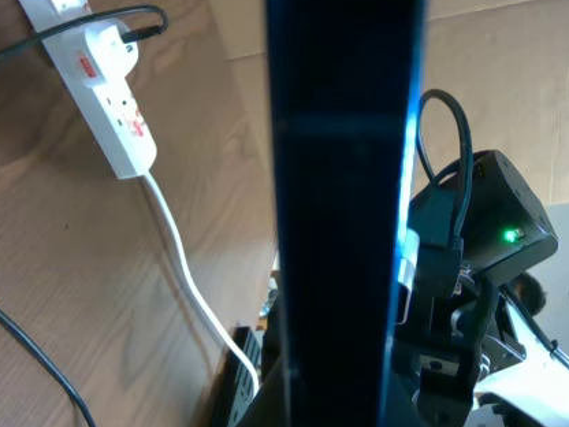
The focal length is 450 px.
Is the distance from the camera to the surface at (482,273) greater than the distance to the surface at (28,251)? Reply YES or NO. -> NO
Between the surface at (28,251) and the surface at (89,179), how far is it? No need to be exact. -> Approx. 10 cm
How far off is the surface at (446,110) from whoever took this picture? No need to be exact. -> Approx. 81 cm
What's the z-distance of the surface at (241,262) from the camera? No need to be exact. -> Approx. 78 cm
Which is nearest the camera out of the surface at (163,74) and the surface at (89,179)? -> The surface at (89,179)
